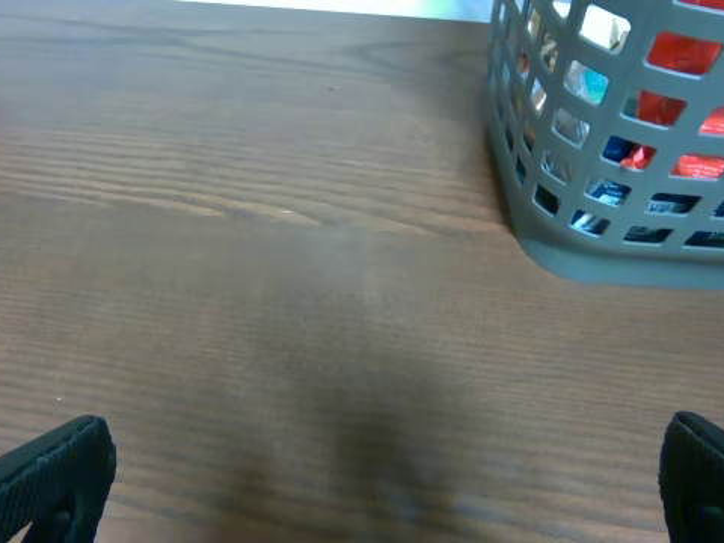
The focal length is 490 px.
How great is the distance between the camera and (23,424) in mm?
216

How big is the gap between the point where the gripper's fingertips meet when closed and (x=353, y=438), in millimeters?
136

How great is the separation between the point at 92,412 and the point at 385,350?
0.144 m

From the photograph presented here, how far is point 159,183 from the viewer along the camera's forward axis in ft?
1.102

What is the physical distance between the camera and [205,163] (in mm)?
354

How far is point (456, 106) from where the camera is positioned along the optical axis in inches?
16.95

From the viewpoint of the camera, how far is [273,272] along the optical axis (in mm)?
289

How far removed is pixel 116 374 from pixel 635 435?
25.3 centimetres

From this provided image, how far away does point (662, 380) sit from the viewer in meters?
0.257

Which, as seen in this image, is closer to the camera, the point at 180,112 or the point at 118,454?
the point at 118,454

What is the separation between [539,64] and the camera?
24.5 cm

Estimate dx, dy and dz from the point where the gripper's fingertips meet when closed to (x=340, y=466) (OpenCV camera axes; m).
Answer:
(-0.006, 0.052, 0.120)

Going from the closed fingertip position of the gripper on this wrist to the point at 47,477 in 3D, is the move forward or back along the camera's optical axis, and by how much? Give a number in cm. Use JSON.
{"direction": "back", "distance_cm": 1.7}

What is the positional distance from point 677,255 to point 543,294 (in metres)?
0.073

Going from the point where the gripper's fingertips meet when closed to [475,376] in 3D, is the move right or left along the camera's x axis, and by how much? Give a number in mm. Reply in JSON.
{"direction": "right", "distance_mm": 62}

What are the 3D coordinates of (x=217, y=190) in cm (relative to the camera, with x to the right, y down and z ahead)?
(-9.9, -5.6, 33.4)

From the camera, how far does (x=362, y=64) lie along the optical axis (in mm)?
473

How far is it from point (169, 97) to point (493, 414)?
360 millimetres

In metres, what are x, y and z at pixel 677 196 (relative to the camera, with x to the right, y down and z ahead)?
(0.151, -0.036, 0.238)

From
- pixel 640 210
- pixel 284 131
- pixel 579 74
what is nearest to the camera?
pixel 579 74

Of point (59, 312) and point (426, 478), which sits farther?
point (59, 312)

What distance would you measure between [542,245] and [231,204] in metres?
0.200

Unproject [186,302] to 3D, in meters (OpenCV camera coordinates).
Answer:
(-0.098, 0.017, 0.269)

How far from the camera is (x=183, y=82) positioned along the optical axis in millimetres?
431

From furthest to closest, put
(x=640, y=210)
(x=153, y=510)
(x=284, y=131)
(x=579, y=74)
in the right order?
(x=284, y=131) > (x=640, y=210) > (x=579, y=74) > (x=153, y=510)

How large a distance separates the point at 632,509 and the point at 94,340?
9.75 inches

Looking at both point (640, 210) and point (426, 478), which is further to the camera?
point (640, 210)
